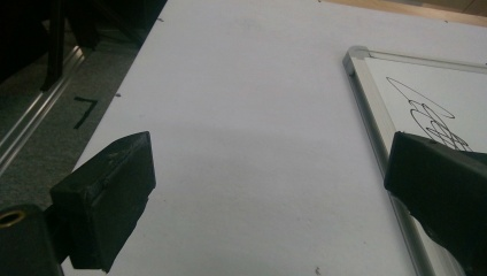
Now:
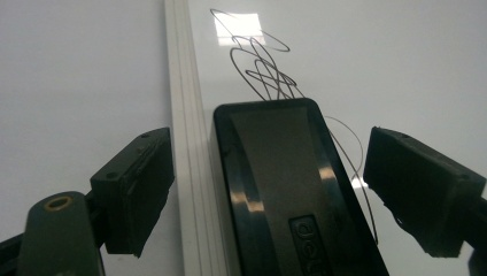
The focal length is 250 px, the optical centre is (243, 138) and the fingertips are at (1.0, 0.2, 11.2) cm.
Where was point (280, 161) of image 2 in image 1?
out of view
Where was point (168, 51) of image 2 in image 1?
[370, 103]
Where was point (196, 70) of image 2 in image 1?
[392, 122]
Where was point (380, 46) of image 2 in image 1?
out of view
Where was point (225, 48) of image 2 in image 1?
[406, 108]
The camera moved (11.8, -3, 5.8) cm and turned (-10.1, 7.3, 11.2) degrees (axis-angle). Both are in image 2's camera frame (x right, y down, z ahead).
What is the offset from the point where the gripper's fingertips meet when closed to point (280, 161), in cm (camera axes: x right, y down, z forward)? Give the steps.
In image 1: out of view, so can't triangulate
Depth ≈ 9.5 cm
Right of the camera = (x - centre x) * depth / focal length = (280 - 243) * 9.5 / 250 = 1.4 cm
Down from the camera = (y - centre y) * depth / focal length = (161 - 138) * 9.5 / 250 = 0.9 cm
Offset = (right, down, depth) - fingertips = (1.4, 0.9, 9.5) - (1.0, 0.2, 11.2) = (0.4, 0.7, -1.7) cm
Between the fingers? yes
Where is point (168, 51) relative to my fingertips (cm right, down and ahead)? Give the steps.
In image 1: (370, 103)
Lens distortion: small
Without the rotation = (370, 103) rotated by (10.1, -7.3, -11.2) degrees = (324, 39)
Parallax in x = 324 - 168 = 156 px
Pixels from centre = 324 - 243 = 81 px
Depth = (focal length * move right - pixels from centre * move ahead) / parallax = (250 * 11.8 - 81 * 5.8) / 156 = (2950 - 469.8) / 156 = 2480.2 / 156 = 15.9 cm
Right of the camera = (x - centre x) * depth / focal length = (168 - 243) * 15.9 / 250 = -4.8 cm
Down from the camera = (y - centre y) * depth / focal length = (51 - 138) * 15.9 / 250 = -5.5 cm
Offset = (right, down, depth) - fingertips = (-4.8, -5.5, 15.9) - (1.0, 0.2, 11.2) = (-5.8, -5.7, 4.7) cm
Between the fingers? no
